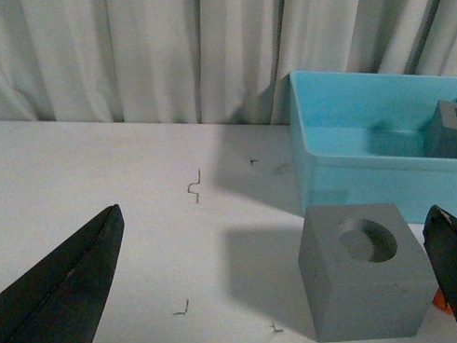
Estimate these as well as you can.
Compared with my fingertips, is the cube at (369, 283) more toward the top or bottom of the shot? bottom
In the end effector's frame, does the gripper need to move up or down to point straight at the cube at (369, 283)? down
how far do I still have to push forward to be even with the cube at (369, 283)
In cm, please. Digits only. 11.3
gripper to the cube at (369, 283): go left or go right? right
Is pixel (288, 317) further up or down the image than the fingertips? down
